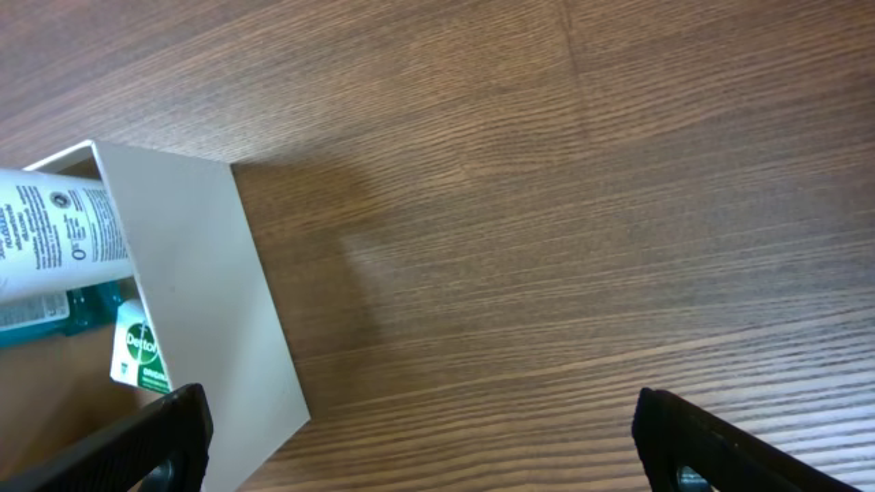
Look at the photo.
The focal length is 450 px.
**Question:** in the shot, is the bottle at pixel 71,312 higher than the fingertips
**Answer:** Yep.

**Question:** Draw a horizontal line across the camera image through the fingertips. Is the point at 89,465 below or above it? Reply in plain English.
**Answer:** The point at 89,465 appears below the fingertips in the camera image.

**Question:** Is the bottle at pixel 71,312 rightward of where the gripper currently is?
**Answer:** Nope

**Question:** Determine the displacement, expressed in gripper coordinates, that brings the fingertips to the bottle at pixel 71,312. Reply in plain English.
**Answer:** The fingertips will meet the bottle at pixel 71,312 after a gripper-frame move of 241mm left, 91mm down and 173mm forward.

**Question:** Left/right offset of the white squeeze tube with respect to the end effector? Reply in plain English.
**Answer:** 167mm left to line up with the white squeeze tube.

